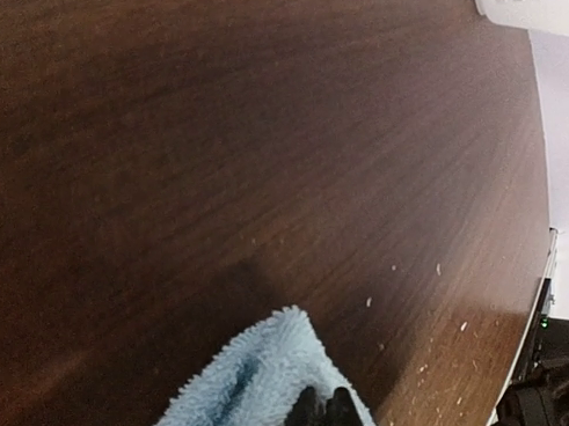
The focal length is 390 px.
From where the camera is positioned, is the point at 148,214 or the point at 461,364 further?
the point at 461,364

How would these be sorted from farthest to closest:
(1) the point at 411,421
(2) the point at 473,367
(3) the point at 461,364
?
(2) the point at 473,367 > (3) the point at 461,364 > (1) the point at 411,421

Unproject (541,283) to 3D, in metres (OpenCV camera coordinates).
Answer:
(0.375, 0.106, 0.479)

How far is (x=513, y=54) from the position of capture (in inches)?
12.71

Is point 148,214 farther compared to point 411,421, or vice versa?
point 411,421

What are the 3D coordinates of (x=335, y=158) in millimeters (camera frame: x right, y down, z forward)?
(17, -19, 131)

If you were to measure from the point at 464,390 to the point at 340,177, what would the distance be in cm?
21.8

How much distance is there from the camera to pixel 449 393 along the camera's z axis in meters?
0.226

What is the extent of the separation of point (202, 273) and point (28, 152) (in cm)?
5.1

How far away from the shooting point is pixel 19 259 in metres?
0.066

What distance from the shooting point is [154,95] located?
8.5 cm

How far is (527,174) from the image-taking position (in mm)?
362

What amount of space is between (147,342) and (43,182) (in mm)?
44

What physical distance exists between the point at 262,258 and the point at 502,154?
25.7cm

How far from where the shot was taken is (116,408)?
0.080m

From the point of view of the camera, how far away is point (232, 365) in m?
0.098

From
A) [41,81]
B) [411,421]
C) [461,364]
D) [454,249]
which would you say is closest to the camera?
[41,81]

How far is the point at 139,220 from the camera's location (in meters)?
0.085

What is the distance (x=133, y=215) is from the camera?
0.276 ft

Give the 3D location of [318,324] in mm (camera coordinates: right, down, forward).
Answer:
(11, 38, 129)

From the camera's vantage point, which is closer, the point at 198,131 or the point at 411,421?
the point at 198,131

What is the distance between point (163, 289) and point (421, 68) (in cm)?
15.6
